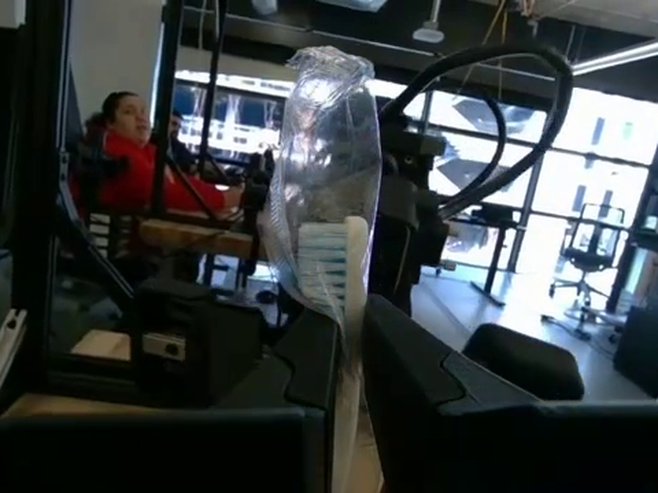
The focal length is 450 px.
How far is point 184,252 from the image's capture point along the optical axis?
148.2 cm

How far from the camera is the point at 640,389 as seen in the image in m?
2.777

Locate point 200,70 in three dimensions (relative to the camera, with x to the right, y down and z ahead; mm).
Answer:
(-1077, -1479, 3684)

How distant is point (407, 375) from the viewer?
0.071 m

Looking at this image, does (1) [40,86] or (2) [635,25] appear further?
(2) [635,25]

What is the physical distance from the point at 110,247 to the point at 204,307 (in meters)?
1.494

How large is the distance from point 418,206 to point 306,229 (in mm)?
123

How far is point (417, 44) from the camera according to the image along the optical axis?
3.797 m

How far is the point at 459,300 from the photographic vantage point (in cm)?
388.8

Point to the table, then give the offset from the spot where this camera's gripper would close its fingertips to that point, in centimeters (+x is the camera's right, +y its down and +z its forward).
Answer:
(195, 237), offset (-45.0, -4.7, 135.4)

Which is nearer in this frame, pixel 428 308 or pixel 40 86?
pixel 40 86

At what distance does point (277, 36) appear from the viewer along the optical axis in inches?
146.96

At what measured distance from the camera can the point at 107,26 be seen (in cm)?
326.1

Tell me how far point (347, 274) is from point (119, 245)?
5.257ft

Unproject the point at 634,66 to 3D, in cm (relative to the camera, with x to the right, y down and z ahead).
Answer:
(284.7, -168.3, 421.1)

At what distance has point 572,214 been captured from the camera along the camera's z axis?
4.479m

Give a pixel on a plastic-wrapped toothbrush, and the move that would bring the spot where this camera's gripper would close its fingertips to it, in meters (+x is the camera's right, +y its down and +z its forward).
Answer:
[322, 206], offset (-0.008, -0.026, -0.011)

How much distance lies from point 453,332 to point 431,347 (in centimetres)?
326.1

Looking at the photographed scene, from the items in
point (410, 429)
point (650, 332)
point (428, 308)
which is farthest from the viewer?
point (428, 308)
